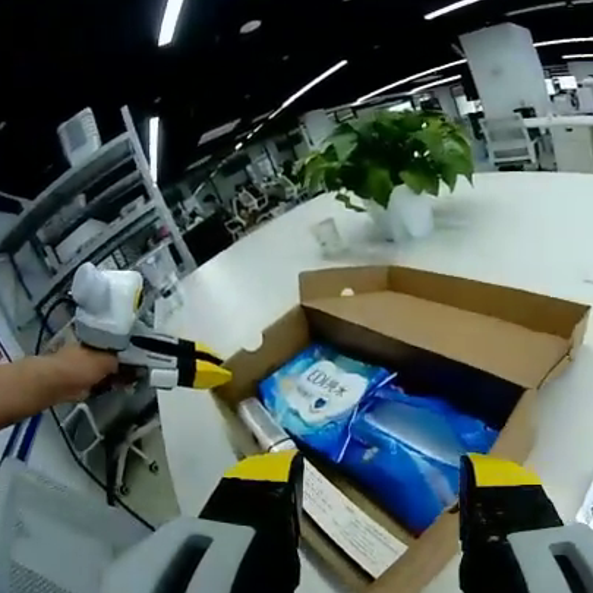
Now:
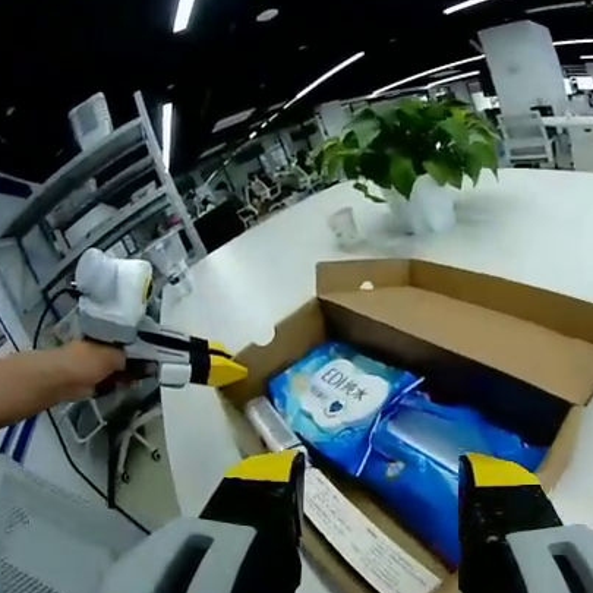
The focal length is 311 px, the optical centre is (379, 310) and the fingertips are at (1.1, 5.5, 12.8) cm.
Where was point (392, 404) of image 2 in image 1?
[368, 397]
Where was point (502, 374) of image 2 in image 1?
[463, 364]
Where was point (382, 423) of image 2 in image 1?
[360, 414]
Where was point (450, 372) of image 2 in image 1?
[419, 367]
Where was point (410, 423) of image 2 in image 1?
[385, 413]
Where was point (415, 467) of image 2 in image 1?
[387, 451]
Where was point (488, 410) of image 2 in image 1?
[453, 399]
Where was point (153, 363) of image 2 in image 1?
[142, 368]
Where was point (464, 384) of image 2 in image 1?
[433, 376]
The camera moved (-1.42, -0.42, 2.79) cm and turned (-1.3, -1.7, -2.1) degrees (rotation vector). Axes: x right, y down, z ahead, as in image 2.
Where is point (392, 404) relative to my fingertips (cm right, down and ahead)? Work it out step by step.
Match in image 1: (368, 397)
Lens distortion: small
Without the rotation = (368, 397) rotated by (1.3, 1.7, 2.1) degrees = (374, 389)
Shift in x = 374 - 392 = -18 px
Pixels from centre = 374 - 379 = -5 px
Depth = (focal length * move right - pixels from centre * move ahead) / shift = (311 * (-1.42) - (-5) * 2.79) / (-18) = (-441.62 - (-13.95)) / (-18) = -427.67 / (-18) = 23.8 cm
Right of the camera ~ 1.0 cm
Down from the camera ~ 7.4 cm
Offset = (right, down, depth) - fingertips = (1.0, 7.4, 23.8) - (1.1, 5.5, 12.8) = (-0.1, 1.9, 11.0) cm
Between the fingers? no
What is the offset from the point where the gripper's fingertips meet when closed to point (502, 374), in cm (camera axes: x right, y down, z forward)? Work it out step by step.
Match in image 1: (463, 364)
Lens distortion: too large to triangulate
Estimated depth ~ 18.2 cm
Right of the camera ~ 7.8 cm
Down from the camera ~ 4.0 cm
Offset = (right, down, depth) - fingertips = (7.8, 4.0, 18.2) - (1.1, 5.5, 12.8) = (6.7, -1.5, 5.4) cm
Between the fingers? no
